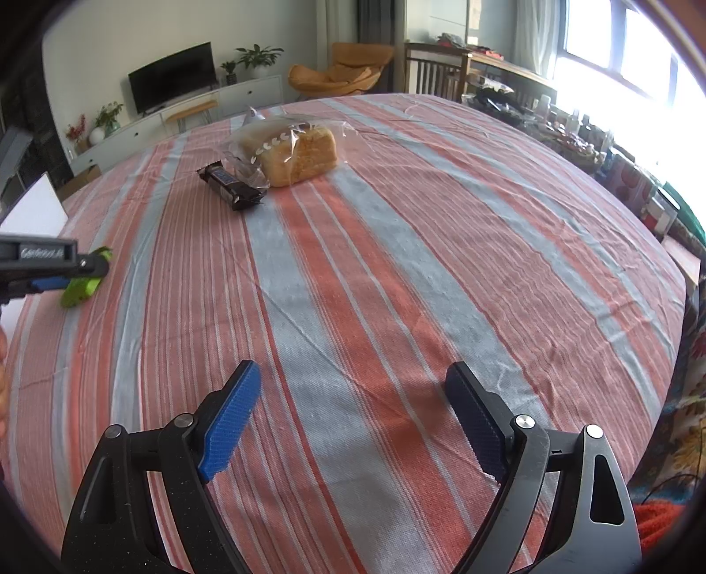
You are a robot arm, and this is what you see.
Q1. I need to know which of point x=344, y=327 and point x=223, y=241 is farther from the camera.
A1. Point x=223, y=241.

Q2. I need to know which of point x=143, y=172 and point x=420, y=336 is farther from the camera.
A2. Point x=143, y=172.

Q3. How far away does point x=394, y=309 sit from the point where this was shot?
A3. Approx. 142 mm.

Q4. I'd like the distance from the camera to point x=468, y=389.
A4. Approx. 88 mm.

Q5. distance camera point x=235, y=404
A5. Approx. 86 mm.

